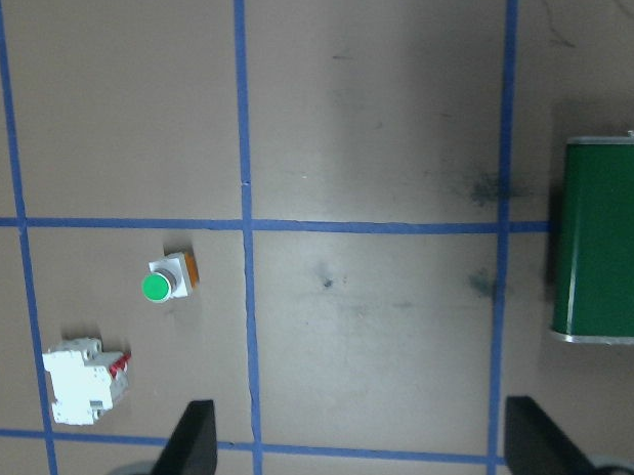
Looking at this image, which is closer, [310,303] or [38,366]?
[310,303]

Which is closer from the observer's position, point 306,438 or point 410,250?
point 410,250

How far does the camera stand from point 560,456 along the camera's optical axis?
0.363ft

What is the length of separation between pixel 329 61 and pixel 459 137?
0.138 metres

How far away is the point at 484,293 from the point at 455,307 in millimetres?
31

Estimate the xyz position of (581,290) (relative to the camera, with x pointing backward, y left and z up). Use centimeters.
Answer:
(-37.6, -21.1, -4.2)

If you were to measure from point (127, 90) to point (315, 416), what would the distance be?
37.8cm

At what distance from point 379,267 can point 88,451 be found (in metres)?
0.389

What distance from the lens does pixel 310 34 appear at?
431mm

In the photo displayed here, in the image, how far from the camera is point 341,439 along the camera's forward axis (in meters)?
0.497

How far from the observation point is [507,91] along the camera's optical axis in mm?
421

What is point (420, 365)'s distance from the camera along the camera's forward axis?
474 mm

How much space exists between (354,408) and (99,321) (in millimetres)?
283

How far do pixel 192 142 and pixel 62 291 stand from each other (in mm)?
213

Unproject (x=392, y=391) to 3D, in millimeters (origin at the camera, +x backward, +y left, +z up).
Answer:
(-482, -77, -157)

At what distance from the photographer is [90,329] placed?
50.7 cm

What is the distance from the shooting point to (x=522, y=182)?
433 mm

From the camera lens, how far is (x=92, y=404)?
47.6 centimetres

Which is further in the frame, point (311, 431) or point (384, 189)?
point (311, 431)

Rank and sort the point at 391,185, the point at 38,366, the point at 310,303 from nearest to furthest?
the point at 391,185 < the point at 310,303 < the point at 38,366

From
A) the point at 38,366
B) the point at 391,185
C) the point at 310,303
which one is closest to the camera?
the point at 391,185

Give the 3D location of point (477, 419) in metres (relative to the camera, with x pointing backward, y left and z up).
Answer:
(-0.476, -0.162, -0.183)

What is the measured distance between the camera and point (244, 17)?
0.435 meters
